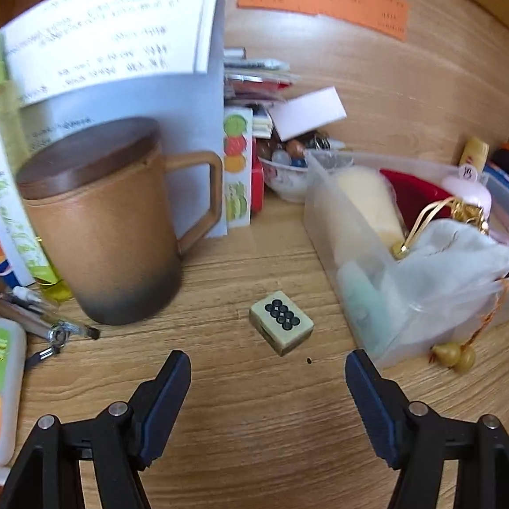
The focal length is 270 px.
For a narrow frame that holds only half the photo, left or right, which half should go in so the brown lidded mug is excluded? Answer in JSON.
Answer:
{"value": "right"}
If the photo is rotated 90 degrees clockwise, which ends up farther right: the mahjong tile seen at (282, 322) or the brown lidded mug? Answer in JSON.
Answer:
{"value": "the brown lidded mug"}
In 'from the camera, the brown lidded mug is on the ___ of the mahjong tile seen at (282, 322)', which option is incorrect, left or right? Answer in JSON.
Answer:
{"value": "right"}
